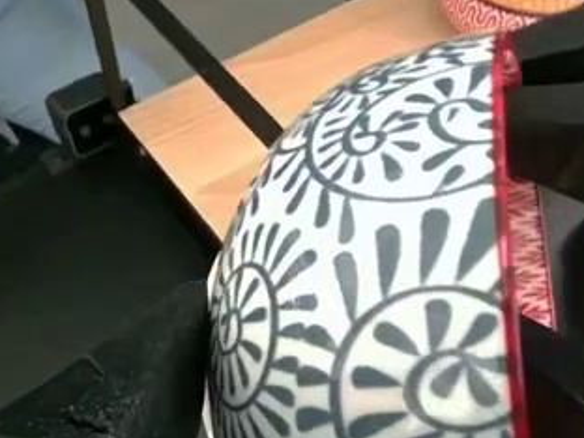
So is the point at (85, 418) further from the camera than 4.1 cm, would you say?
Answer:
Yes
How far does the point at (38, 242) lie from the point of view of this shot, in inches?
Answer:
Around 16.3 in
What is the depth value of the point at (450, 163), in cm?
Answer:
Around 8.4 cm
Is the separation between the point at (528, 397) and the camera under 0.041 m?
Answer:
No
